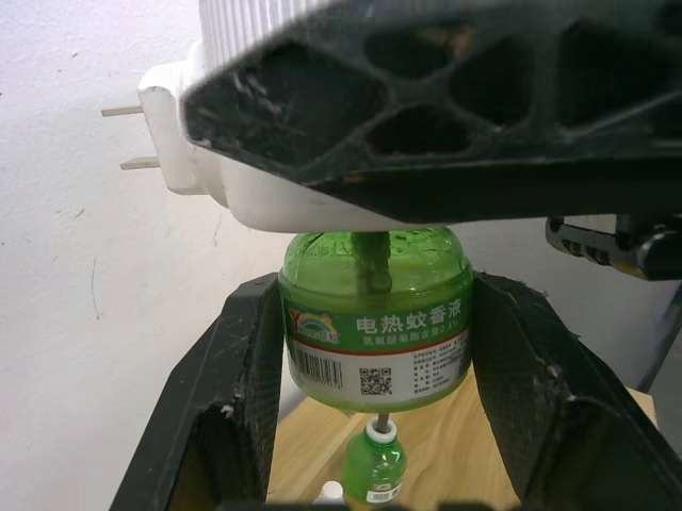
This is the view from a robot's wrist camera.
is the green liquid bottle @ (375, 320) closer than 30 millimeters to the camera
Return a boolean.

False

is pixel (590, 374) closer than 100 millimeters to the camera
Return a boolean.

True

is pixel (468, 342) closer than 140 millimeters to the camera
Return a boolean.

True

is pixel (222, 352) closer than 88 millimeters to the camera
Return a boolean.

True

